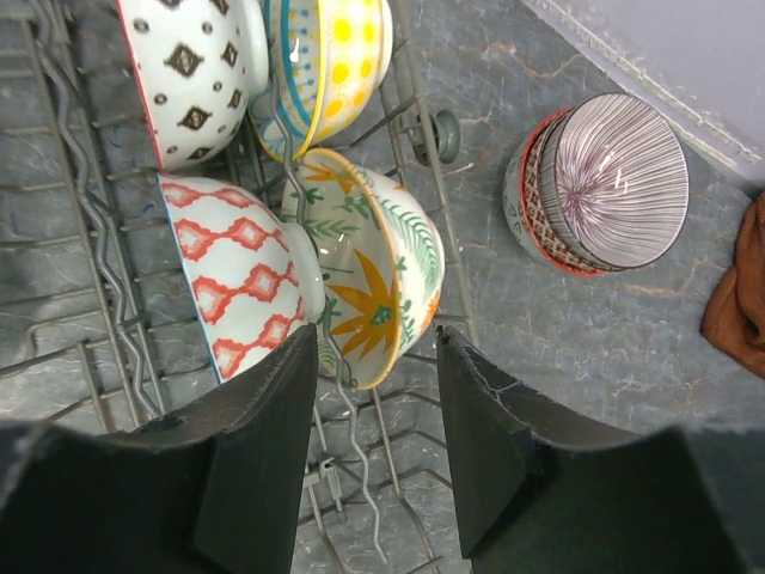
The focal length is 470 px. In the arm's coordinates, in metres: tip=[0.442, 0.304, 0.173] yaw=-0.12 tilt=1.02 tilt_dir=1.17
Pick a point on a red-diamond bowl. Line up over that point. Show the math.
Red-diamond bowl: pixel (245, 281)
Where the gripper would land: (273, 332)
Offset right in the image ≈ -0.035 m
Offset up in the image ≈ 0.021 m
Image right, in the arm's axes = (cos(yaw), sin(yaw)) = (cos(-0.12), sin(-0.12)) = (0.993, -0.120)
Image up, in the arm's axes = (-sin(yaw), cos(yaw)) = (0.120, 0.993)
Move = offset right × image right + offset up × image up = -0.035 × (0.993, -0.120) + 0.021 × (0.120, 0.993) = (-0.032, 0.025) m
Target = tip + move = (0.442, 0.304) + (-0.032, 0.025) = (0.410, 0.329) m
Length of the move = √((-0.032)² + 0.025²) = 0.041 m
Lined up before the move (within 0.02 m)? 0.041 ≥ 0.02, so no
